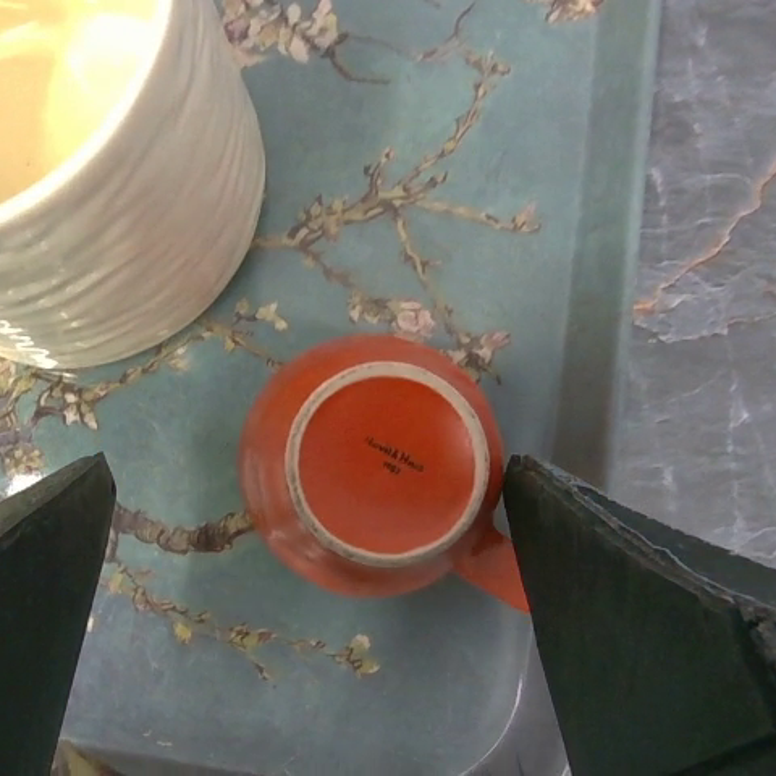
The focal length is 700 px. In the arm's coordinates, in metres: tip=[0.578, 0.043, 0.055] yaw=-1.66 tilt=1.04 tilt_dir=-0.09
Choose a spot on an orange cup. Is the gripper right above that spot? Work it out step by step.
Orange cup: pixel (371, 440)
Spot straight below the gripper: (305, 468)
Offset right in the picture ≈ 0.013 m
Offset up in the picture ≈ 0.004 m
Picture right, in the arm's axes = (cos(yaw), sin(yaw)) = (cos(-1.66), sin(-1.66)) = (-0.089, -0.996)
Picture up, in the arm's axes = (-sin(yaw), cos(yaw)) = (0.996, -0.089)
Move = offset right × picture right + offset up × picture up = 0.013 × (-0.089, -0.996) + 0.004 × (0.996, -0.089) = (0.003, -0.013) m
Target = tip + move = (0.578, 0.043) + (0.003, -0.013) = (0.581, 0.030) m
Distance to move = √(0.003² + (-0.013)²) = 0.013 m
Lined up (within 0.02 m)? 0.013 < 0.02, so yes
